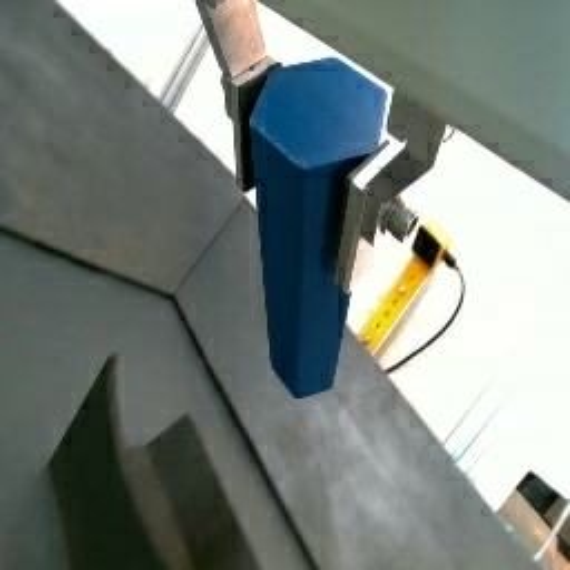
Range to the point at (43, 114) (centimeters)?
37.2 centimeters
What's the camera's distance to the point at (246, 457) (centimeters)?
40.4 centimeters
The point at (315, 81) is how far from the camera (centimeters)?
13.2 centimeters
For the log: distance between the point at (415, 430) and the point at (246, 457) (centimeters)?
21.7 centimeters
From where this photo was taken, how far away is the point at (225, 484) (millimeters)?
347 millimeters
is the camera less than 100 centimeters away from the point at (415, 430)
Yes
